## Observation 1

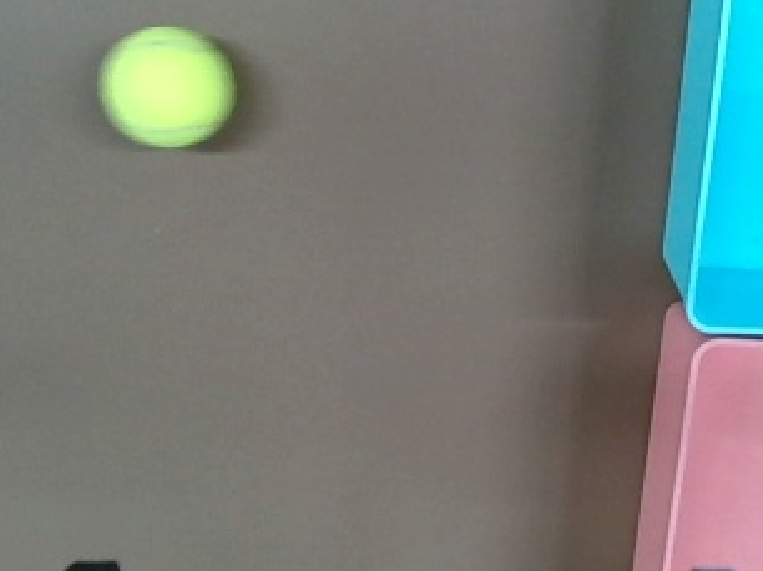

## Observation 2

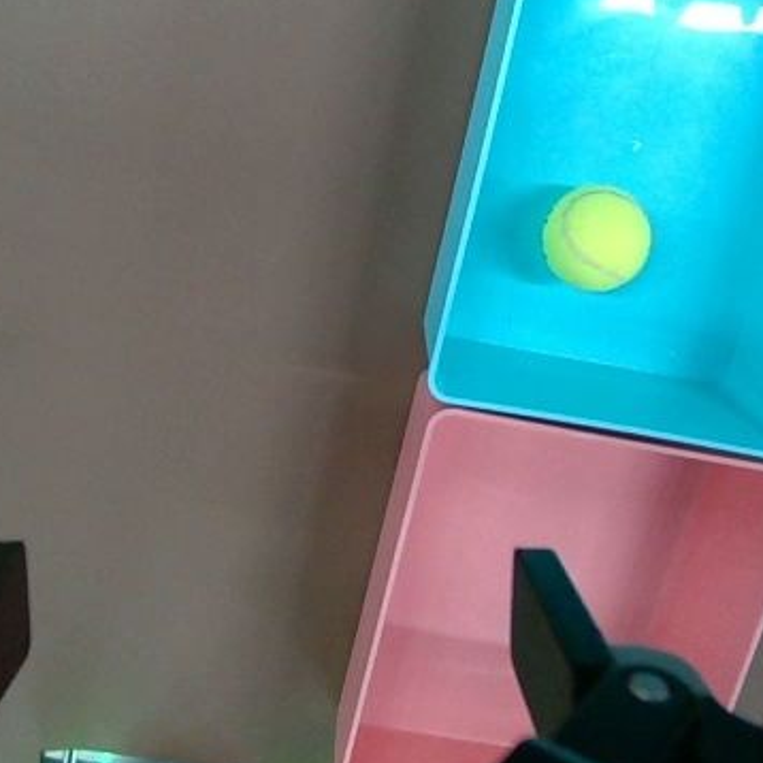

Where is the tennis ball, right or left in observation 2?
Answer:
right
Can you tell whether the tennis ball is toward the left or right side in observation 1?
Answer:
left
